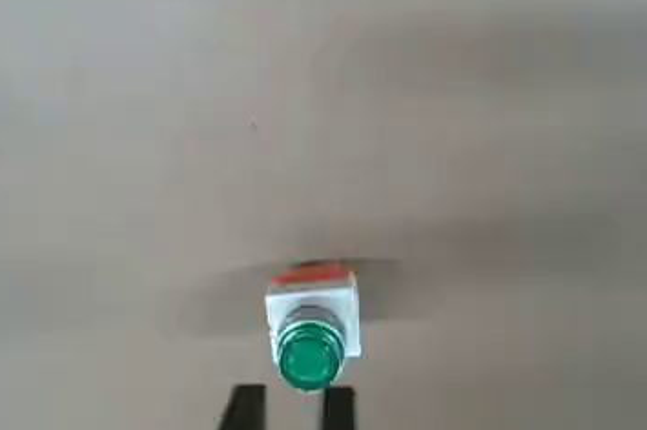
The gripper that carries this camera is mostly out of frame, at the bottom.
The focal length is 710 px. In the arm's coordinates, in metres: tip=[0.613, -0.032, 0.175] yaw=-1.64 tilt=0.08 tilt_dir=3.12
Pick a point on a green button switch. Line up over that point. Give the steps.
Green button switch: pixel (312, 327)
Spot straight below the gripper: (319, 227)
Offset right in the picture ≈ -0.001 m
Offset up in the picture ≈ -0.021 m
Picture right, in the arm's axes = (cos(yaw), sin(yaw)) = (cos(-1.64), sin(-1.64)) = (-0.069, -0.998)
Picture up, in the arm's axes = (-sin(yaw), cos(yaw)) = (0.998, -0.069)
Move = offset right * picture right + offset up * picture up = -0.001 * (-0.069, -0.998) + (-0.021) * (0.998, -0.069) = (-0.021, 0.002) m
New position = tip + move = (0.613, -0.032) + (-0.021, 0.002) = (0.592, -0.030) m
Length of the move = sqrt((-0.021)^2 + 0.002^2) = 0.021 m
Already lined up (within 0.02 m)? 0.021 >= 0.02, so no
